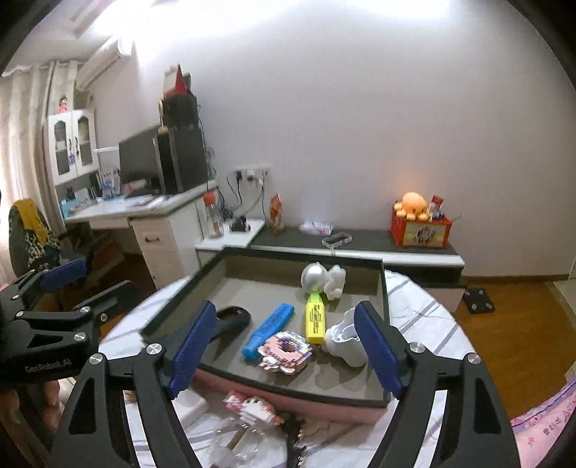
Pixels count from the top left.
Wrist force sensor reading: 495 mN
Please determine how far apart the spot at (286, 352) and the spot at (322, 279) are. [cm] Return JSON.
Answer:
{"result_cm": 13.4}
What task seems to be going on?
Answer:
The gripper seems to be picking up or sorting small items at an open box.
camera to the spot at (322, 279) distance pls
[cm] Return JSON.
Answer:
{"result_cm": 32.5}
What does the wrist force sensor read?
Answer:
The wrist force sensor reads 495 mN.
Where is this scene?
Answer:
A furnished indoor room
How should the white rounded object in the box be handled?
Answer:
Grip it gently around its sides
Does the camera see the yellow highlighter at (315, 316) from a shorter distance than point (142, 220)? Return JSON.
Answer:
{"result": true}
